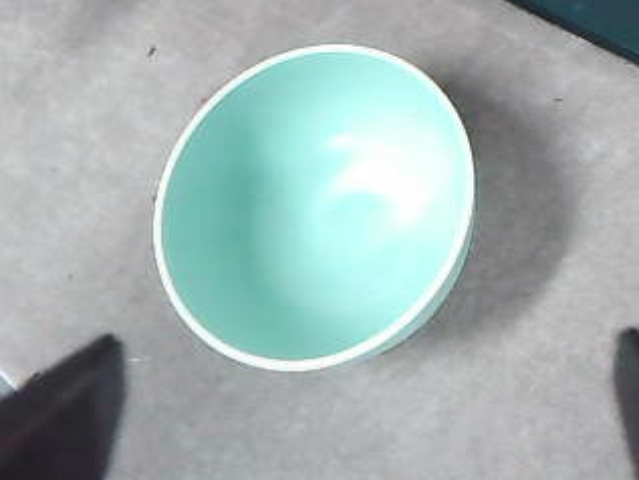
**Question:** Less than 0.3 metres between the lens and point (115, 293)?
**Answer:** no

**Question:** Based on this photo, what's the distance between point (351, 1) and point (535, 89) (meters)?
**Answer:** 0.10

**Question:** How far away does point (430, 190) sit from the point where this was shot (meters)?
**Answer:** 0.37

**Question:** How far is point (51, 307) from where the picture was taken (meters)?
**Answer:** 0.41

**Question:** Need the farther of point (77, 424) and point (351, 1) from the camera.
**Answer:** point (351, 1)

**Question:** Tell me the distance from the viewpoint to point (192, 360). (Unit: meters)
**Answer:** 0.38

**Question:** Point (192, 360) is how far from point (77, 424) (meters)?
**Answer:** 0.28

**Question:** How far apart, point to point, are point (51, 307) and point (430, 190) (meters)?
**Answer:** 0.18

